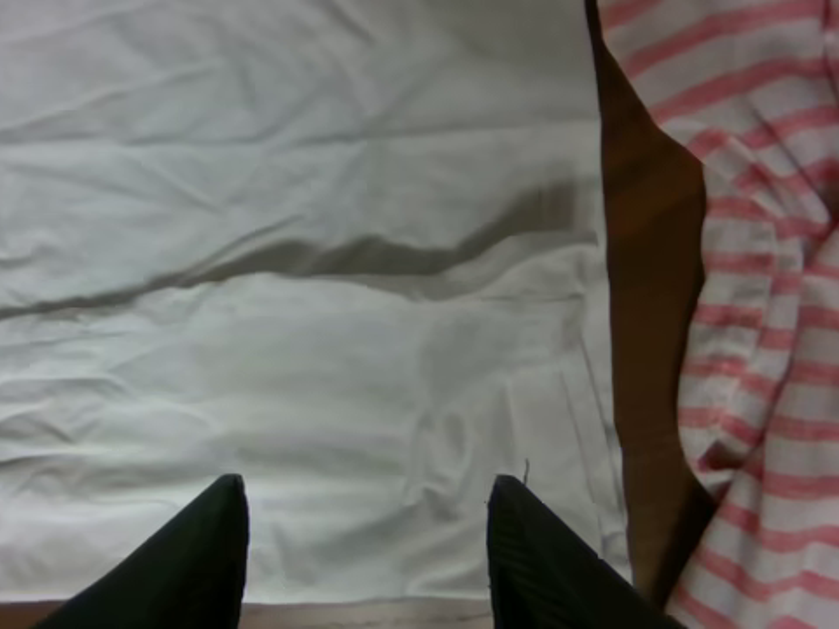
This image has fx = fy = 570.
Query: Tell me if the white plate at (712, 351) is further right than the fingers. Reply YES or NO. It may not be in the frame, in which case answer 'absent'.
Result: absent
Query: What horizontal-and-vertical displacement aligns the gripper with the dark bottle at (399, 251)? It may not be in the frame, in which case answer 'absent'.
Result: absent
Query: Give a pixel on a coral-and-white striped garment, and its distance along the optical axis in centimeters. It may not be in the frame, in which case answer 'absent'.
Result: (811, 262), 21.1 cm
